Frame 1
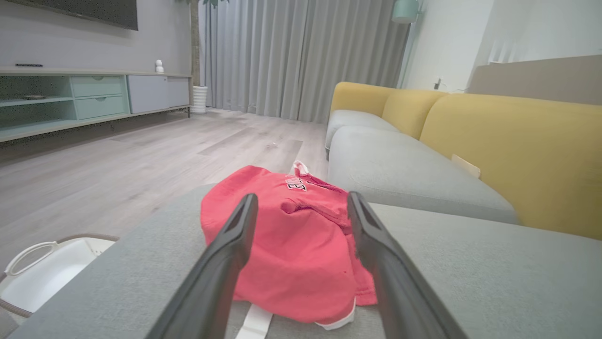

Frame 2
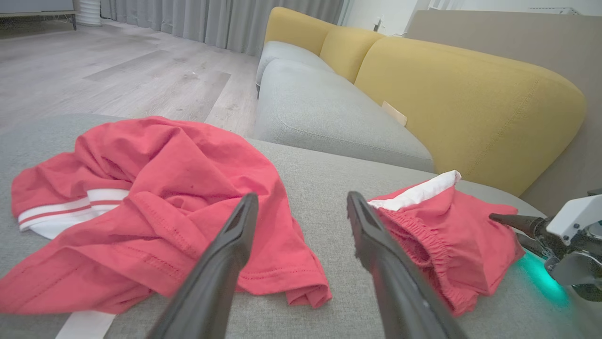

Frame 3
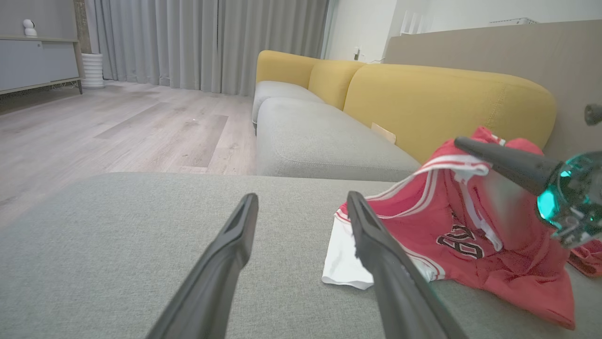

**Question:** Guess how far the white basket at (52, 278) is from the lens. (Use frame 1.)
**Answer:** about 52.5 cm

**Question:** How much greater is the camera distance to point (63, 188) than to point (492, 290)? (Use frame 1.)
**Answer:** about 76.1 cm

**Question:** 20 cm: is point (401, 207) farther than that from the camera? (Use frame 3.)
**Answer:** yes

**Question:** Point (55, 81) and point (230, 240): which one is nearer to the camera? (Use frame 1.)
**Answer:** point (230, 240)

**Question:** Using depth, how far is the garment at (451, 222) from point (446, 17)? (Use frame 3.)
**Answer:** about 189.1 cm

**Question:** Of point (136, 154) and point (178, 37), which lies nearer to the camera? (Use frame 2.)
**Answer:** point (136, 154)

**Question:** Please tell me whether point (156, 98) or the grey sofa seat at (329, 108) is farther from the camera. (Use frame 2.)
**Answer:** point (156, 98)

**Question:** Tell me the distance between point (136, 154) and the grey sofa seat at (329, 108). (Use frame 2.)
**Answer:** about 62.8 cm

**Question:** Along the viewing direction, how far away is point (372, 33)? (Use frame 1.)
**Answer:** about 326.5 cm

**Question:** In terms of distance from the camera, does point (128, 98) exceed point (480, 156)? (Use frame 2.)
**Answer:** yes

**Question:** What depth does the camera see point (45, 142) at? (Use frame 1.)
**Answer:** about 154.3 cm

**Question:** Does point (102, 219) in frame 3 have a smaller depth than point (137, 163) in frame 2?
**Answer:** no

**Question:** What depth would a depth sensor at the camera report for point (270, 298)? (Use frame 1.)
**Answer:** about 22.3 cm

